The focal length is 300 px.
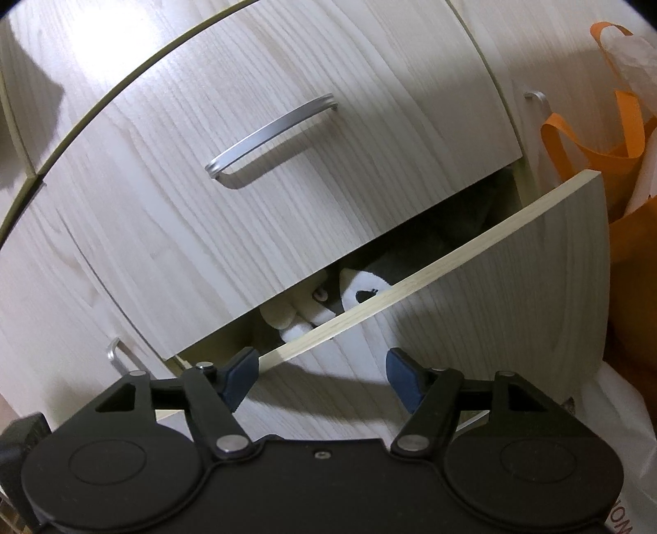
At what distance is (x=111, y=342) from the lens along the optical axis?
231 millimetres

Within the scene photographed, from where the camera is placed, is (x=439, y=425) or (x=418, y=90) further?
(x=418, y=90)

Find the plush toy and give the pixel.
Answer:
(366, 288)

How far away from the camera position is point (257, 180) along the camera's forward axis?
202 mm

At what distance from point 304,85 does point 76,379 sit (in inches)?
14.35

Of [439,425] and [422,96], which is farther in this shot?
[422,96]

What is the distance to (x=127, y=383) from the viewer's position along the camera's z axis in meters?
0.07

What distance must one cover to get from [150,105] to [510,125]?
11.57 inches

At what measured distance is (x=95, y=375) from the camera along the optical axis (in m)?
0.24

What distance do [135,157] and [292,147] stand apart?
0.12 m

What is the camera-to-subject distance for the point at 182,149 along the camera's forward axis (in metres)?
0.19

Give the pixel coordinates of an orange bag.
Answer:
(621, 204)

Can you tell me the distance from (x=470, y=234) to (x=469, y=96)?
0.12 meters

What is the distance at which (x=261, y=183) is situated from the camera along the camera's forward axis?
8.01 inches

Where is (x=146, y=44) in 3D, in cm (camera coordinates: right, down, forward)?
(-13.2, -17.6, 15.1)

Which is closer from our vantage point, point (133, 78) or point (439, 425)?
point (439, 425)

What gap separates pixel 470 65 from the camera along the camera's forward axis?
0.18 meters

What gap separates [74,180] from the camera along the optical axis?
179mm

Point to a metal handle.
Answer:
(271, 136)

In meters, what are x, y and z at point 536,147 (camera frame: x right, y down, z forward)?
(0.204, -0.122, 0.214)
